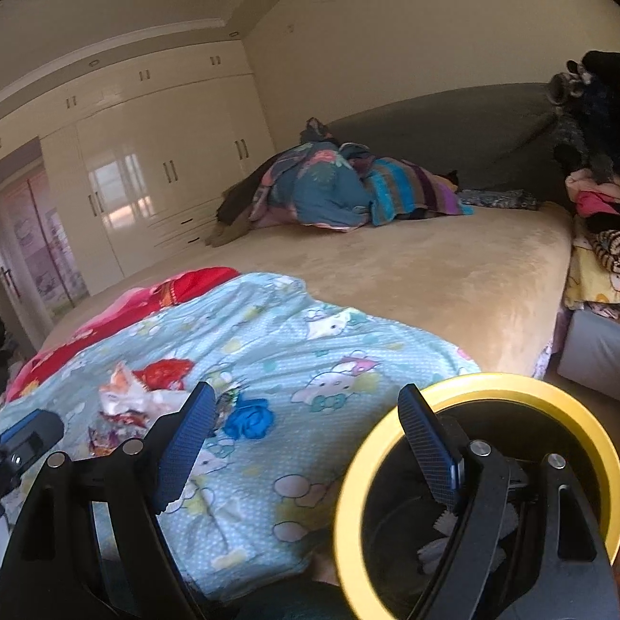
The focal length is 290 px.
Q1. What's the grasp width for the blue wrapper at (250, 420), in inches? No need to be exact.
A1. Approximately 2 in.

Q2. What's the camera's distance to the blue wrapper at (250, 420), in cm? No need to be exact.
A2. Approximately 32 cm.

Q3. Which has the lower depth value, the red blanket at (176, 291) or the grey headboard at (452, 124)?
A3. The red blanket.

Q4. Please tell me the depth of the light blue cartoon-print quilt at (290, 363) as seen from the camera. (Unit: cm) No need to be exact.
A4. Approximately 41 cm.

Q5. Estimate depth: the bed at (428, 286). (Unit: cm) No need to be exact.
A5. Approximately 56 cm.

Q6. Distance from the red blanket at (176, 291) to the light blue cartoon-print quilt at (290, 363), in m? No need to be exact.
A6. Approximately 0.55 m.

